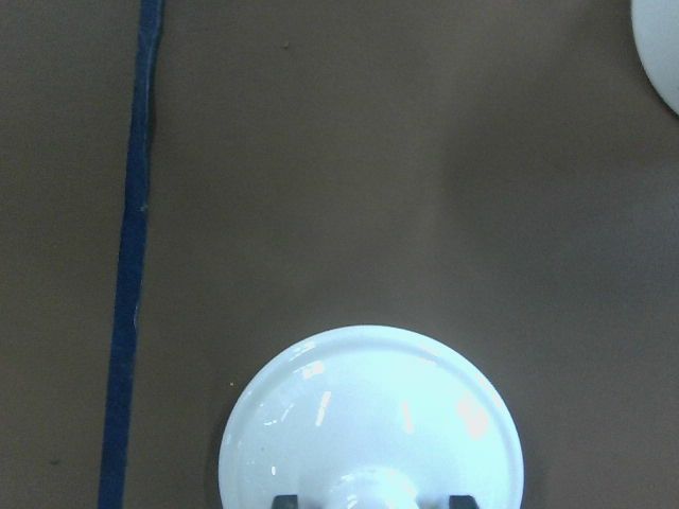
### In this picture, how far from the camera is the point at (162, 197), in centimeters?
18.3 centimeters

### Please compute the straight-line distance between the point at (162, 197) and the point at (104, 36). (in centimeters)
6.2 centimeters

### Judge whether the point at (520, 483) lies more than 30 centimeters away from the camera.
No

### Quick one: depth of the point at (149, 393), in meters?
0.189 meters

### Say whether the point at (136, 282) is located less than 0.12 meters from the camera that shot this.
No

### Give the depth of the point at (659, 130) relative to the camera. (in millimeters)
174 millimeters

